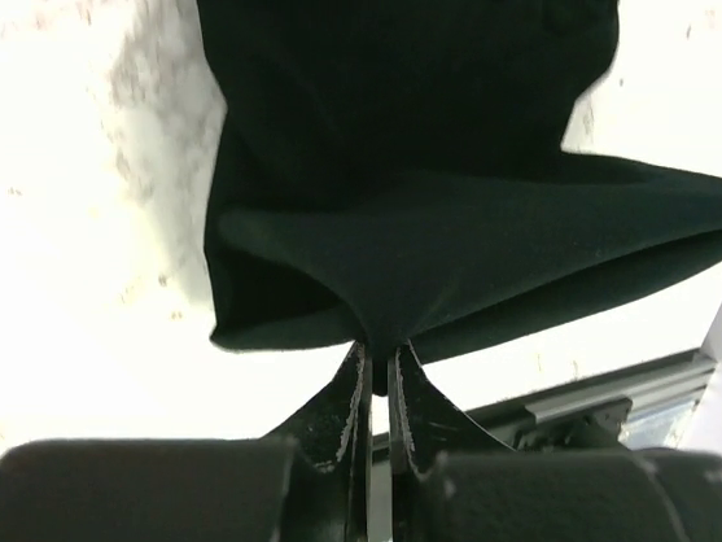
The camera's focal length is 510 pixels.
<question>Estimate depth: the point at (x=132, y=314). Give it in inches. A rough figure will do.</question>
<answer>The camera is 12 inches from the point at (x=132, y=314).</answer>
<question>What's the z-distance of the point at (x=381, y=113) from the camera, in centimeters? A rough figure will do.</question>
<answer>30 centimeters from the camera.</answer>
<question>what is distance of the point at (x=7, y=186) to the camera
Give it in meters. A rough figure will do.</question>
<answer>The point at (x=7, y=186) sits about 0.25 meters away.</answer>
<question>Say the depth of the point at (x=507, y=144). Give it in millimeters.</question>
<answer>I'd say 342 millimeters.</answer>
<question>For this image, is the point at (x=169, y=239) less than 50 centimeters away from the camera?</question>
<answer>Yes.</answer>
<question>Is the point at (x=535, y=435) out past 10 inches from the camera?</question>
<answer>Yes.</answer>
